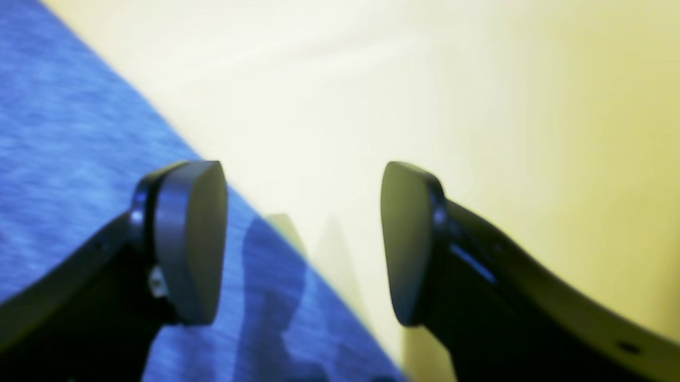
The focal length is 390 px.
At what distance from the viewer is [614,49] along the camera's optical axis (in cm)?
15.7

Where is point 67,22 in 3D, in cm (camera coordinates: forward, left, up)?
(19.0, 13.5, 8.4)

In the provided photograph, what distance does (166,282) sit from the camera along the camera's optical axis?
8.1 cm

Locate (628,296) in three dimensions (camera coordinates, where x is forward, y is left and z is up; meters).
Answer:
(0.135, -0.098, -0.036)

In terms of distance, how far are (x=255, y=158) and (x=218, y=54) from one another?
53mm

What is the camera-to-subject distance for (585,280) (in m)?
0.138

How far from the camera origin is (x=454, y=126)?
15.6cm

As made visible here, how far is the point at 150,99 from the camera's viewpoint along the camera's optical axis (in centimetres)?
17.4

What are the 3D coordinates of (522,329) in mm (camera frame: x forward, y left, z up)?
(62, -29, -22)

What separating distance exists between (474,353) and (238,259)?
0.102m

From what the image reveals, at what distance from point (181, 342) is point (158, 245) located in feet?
0.289

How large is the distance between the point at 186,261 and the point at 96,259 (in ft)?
0.055

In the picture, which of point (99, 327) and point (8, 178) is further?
point (8, 178)

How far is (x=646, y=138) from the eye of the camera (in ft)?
0.485

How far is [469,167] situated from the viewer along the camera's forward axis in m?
0.152

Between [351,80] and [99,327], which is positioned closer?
[99,327]

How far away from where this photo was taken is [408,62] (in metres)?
0.165

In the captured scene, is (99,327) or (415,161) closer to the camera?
(99,327)

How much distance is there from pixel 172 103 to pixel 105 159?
0.128 feet

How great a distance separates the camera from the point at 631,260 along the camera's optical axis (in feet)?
0.453
